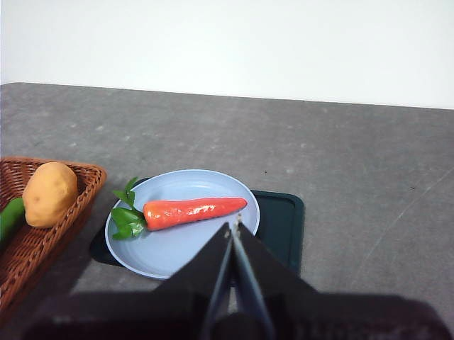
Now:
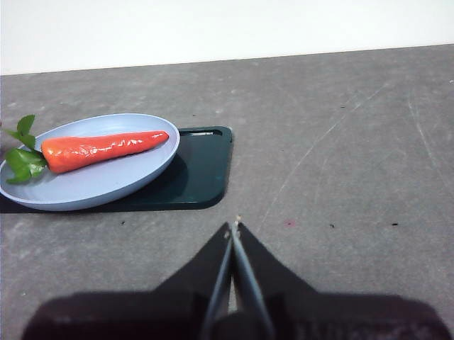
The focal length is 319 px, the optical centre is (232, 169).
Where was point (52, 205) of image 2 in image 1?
[155, 275]
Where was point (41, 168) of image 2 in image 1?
[141, 229]
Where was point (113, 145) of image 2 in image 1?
[200, 210]
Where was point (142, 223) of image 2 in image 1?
hidden
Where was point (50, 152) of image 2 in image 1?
[150, 215]
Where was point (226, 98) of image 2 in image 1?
[296, 154]
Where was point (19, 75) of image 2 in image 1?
[101, 89]
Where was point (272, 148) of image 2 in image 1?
[341, 230]
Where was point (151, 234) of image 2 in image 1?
hidden
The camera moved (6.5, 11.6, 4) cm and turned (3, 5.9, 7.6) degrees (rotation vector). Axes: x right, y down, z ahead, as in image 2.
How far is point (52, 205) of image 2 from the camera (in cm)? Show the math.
Match in image 1: (155, 275)
Lens distortion: small
Without the rotation = (155, 275) rotated by (-3, -5.9, -7.6) degrees = (134, 309)
Disparity in y = 309 - 205 = 104 px
Pixels from centre = 309 - 169 = 140 px
Depth = (focal length * move down - pixels from centre * move ahead) / disparity = (319 * 11.6 - 140 * 4) / 104 = (3700.4 - 560) / 104 = 3140.4 / 104 = 30.2 cm
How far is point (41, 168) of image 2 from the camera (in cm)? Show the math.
Match in image 1: (141, 229)
Lens distortion: small
Without the rotation = (141, 229) rotated by (-3, -5.9, -7.6) degrees = (113, 263)
Disparity in y = 263 - 168 = 95 px
Pixels from centre = 263 - 169 = 94 px
Depth = (focal length * move down - pixels from centre * move ahead) / disparity = (319 * 11.6 - 94 * 4) / 95 = (3700.4 - 376) / 95 = 3324.4 / 95 = 35.0 cm
